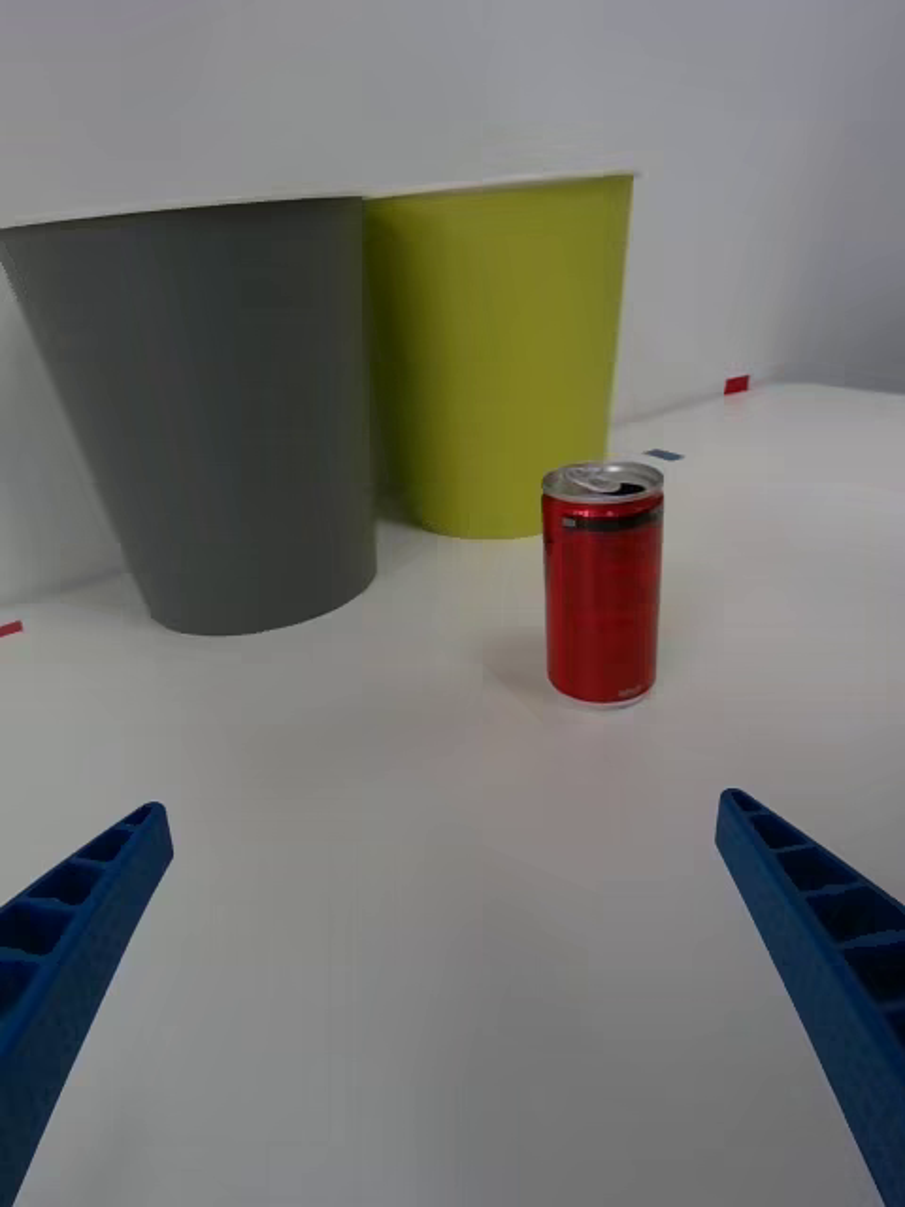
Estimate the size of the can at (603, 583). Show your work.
True size: about 11.1 cm
Edges: (603, 462), (603, 704)
Size in pixels = 704 - 462 = 242 px
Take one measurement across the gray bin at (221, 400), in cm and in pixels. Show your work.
True size: about 22.9 cm
Edges: (179, 209), (204, 633)
Size in pixels = sqrt((204 - 179)^2 + (633 - 209)^2) = 425 px
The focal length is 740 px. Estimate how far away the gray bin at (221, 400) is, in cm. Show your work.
Distance from the camera = focal length * true size / size in pixels = 740 * 22.9 / 425 = 39.9 cm
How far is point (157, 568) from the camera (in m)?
0.44
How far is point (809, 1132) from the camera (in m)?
0.18
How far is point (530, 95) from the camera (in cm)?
60.4
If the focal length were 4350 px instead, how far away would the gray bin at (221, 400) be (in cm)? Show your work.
Distance from the camera = focal length * true size / size in pixels = 4350 * 22.9 / 425 = 234.4 cm
